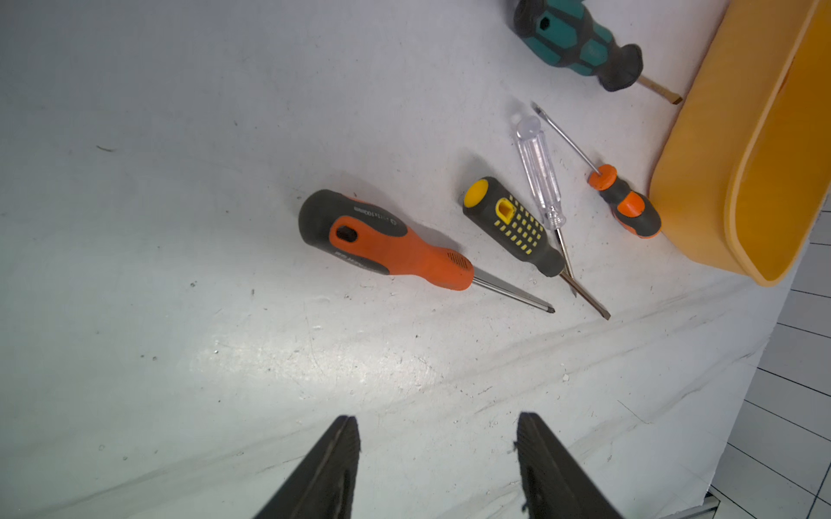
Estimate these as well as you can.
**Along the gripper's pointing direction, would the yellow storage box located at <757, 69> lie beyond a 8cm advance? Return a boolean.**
true

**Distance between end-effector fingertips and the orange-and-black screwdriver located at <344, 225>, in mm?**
Around 83mm, I'd say.

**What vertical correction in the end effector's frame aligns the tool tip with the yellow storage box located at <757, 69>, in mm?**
The gripper should go 109mm up.

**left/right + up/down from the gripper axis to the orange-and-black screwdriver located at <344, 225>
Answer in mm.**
Move 38mm to the left and 42mm up.

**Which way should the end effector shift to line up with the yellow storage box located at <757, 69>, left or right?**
Right.

